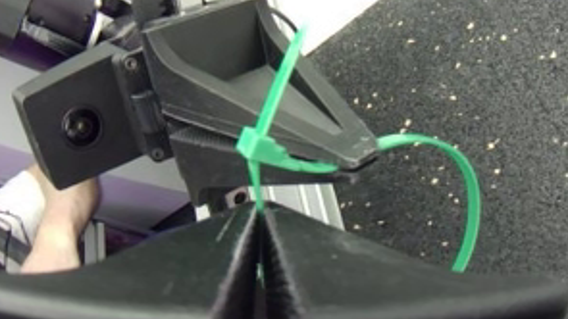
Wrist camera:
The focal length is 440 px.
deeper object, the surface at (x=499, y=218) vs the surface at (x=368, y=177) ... The surface at (x=368, y=177).
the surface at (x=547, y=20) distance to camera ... 0.306 metres.
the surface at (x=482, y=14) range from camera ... 0.351 metres.
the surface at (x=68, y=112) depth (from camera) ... 0.160 metres.
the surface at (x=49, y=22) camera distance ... 0.194 metres.
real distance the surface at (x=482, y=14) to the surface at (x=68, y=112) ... 0.346 metres.
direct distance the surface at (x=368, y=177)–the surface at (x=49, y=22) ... 0.306 metres.
